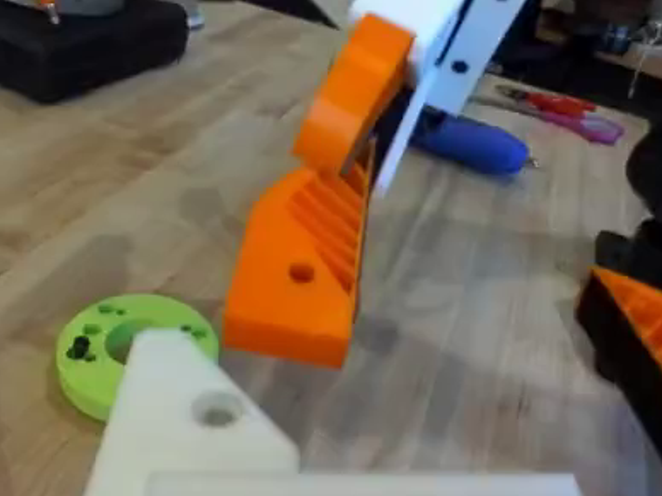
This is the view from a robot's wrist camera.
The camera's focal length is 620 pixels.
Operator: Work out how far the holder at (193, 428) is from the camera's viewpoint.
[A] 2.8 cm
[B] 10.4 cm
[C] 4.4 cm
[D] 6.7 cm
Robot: B
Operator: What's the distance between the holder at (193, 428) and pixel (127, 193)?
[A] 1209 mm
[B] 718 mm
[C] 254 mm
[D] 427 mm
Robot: D
